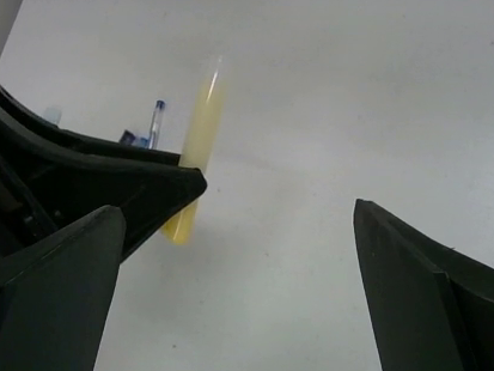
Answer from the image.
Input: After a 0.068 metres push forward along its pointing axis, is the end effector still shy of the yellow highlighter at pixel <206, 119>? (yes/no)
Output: yes
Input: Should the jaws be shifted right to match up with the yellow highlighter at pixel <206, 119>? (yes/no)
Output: no
